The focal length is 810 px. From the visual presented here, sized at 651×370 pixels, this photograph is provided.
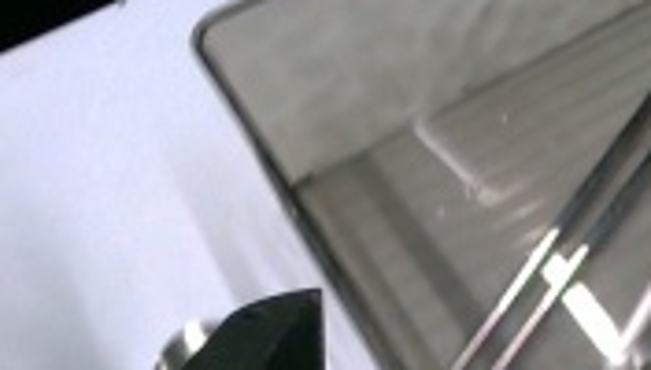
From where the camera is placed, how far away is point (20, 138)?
35.6 cm

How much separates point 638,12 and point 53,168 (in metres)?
0.24

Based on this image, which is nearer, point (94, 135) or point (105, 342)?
point (105, 342)

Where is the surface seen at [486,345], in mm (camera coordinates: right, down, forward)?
(49, 49, 239)

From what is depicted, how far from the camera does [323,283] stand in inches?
10.68

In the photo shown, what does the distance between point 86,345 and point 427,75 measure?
0.486ft

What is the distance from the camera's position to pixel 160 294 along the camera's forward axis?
0.943 feet

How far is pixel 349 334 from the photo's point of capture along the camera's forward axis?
0.26 meters

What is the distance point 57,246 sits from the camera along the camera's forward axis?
31.4 cm

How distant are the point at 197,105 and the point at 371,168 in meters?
0.08

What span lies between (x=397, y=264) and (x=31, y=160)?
0.531 ft

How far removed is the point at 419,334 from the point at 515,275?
3.6 cm

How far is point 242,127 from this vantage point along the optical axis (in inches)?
8.47

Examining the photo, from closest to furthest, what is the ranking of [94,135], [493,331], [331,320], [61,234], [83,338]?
[493,331], [331,320], [83,338], [61,234], [94,135]

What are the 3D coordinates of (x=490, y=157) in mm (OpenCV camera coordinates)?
(59, -10, 284)

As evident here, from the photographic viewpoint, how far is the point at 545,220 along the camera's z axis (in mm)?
261

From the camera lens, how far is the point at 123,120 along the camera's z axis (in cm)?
34.8

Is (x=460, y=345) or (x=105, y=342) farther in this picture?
(x=105, y=342)

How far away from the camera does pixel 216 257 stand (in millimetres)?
291

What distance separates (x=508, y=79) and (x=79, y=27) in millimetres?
198

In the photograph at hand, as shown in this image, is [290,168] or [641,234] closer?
[641,234]

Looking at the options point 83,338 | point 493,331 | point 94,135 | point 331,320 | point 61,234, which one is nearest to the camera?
point 493,331

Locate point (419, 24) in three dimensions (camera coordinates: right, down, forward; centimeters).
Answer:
(3.3, -5.3, 27.7)
